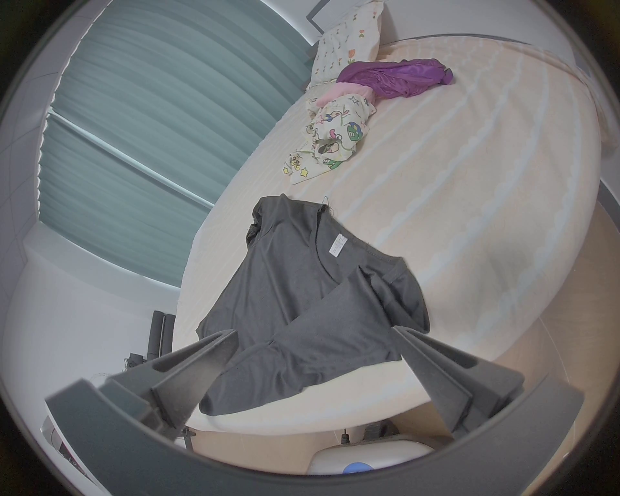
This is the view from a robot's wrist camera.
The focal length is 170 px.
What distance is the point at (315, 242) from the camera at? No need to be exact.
0.28 metres
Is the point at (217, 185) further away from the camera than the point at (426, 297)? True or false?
true
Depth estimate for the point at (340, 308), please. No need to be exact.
0.20 metres
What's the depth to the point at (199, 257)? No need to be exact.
0.91 metres
